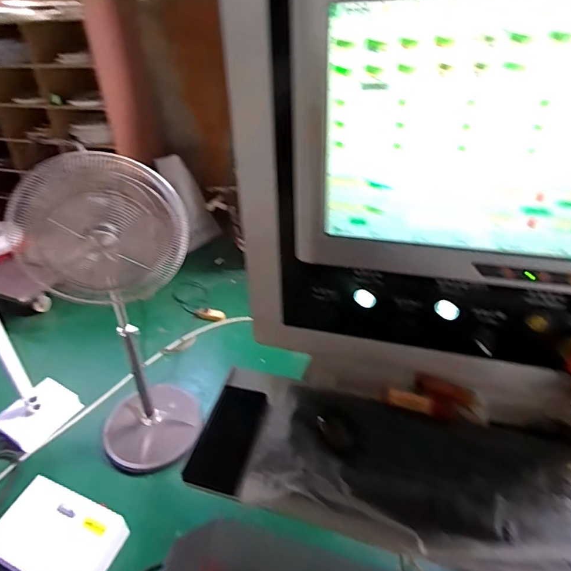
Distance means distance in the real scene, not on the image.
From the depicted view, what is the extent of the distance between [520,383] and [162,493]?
1631 mm

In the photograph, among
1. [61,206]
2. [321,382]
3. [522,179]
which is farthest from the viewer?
[61,206]

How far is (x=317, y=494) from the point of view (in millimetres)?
534

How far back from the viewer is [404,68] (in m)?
0.446

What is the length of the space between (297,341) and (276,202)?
0.796 feet

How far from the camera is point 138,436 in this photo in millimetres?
1810

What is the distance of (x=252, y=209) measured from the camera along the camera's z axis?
59.0cm

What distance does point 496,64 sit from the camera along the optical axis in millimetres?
422

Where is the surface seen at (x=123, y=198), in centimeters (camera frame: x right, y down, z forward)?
(-48.0, -25.8, 119.7)

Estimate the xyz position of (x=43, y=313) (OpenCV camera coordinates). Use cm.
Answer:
(-150.7, 17.0, 252.8)

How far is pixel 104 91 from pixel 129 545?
7.840ft

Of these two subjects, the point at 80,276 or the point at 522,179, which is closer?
the point at 522,179

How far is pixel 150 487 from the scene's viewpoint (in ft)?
5.889

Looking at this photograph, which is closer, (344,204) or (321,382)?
(344,204)

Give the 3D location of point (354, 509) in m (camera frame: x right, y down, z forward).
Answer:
(0.080, 0.267, 0.528)

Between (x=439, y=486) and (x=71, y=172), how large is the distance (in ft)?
3.632

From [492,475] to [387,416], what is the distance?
136 millimetres

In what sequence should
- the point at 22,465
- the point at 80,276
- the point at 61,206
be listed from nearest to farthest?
1. the point at 61,206
2. the point at 80,276
3. the point at 22,465

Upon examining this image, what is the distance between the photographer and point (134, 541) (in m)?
1.688

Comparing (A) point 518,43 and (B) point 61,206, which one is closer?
(A) point 518,43

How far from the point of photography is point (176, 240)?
4.223 feet

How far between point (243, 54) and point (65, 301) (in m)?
2.526

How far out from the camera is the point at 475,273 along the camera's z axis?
21.63 inches
